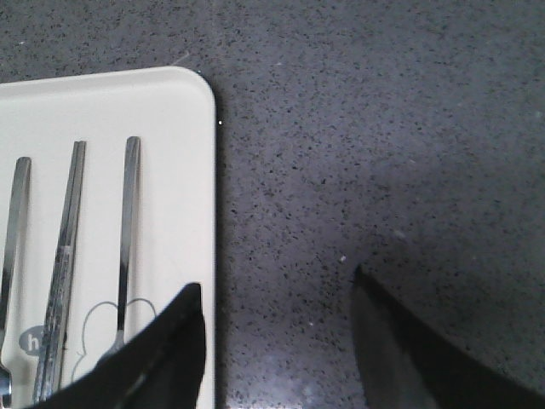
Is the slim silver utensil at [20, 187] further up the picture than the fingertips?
Yes.

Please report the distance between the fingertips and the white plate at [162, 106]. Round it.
9 inches.

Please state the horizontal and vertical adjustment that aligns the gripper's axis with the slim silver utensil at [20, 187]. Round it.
Left: 7 inches and down: 1 inch.

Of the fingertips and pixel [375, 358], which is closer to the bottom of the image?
Pixel [375, 358] is closer to the bottom edge than the fingertips.

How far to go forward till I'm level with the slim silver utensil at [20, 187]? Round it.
7 inches.

